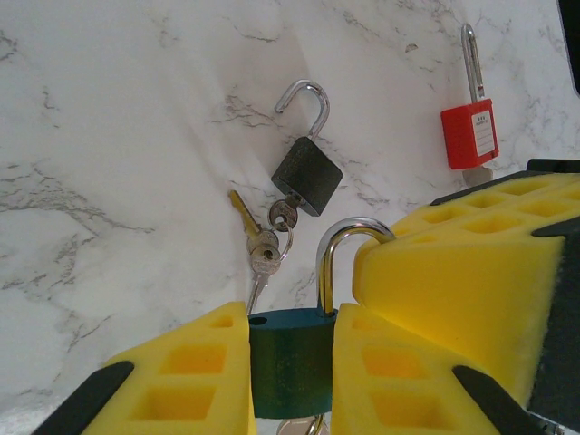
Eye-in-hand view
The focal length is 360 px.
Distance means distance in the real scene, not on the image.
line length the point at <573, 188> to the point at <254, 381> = 9.1 centimetres
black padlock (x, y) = <307, 174>
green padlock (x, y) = <290, 362>
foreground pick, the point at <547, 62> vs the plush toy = plush toy not found
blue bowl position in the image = no blue bowl in view
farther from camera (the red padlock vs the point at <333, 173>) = the red padlock
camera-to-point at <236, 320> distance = 8.2 centimetres
